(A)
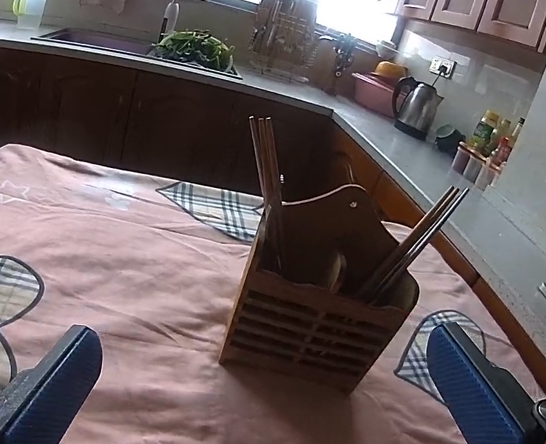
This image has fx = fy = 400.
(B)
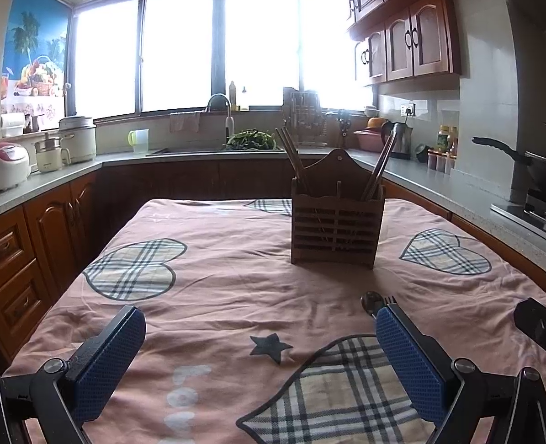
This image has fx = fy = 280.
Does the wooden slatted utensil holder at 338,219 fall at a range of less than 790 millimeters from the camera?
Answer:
yep
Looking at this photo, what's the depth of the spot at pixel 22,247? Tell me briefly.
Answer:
Around 755 millimeters.
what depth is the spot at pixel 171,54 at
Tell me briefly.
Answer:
Its depth is about 1906 millimeters.
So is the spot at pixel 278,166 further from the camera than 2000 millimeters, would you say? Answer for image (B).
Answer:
nope
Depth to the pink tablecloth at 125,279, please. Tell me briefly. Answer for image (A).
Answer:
Close to 413 millimeters.
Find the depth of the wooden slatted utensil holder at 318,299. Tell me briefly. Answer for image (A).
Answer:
I'd estimate 323 millimeters.
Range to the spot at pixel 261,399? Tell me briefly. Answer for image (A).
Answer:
The spot at pixel 261,399 sits about 338 millimeters away.
